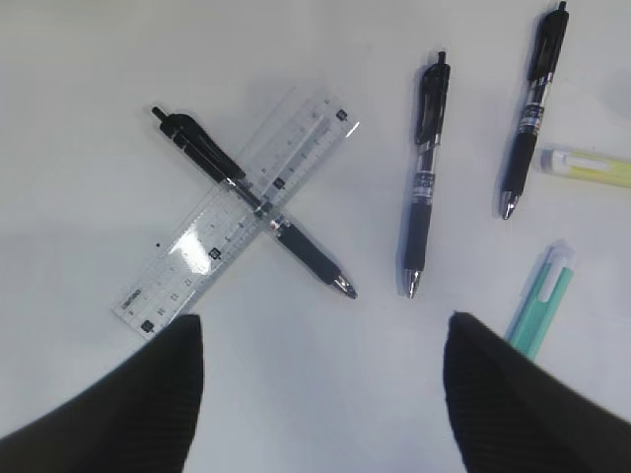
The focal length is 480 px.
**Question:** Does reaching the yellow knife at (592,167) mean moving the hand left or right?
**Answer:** right

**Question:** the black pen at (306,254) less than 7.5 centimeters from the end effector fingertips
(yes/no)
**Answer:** No.

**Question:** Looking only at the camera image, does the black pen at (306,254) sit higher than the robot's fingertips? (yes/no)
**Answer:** Yes.

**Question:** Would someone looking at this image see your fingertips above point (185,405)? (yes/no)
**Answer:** Yes.

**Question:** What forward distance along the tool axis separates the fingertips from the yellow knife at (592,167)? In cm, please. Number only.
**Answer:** 19.1

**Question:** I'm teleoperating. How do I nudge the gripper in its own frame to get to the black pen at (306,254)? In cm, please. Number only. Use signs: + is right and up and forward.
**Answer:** (-0.9, -3.9, 13.7)

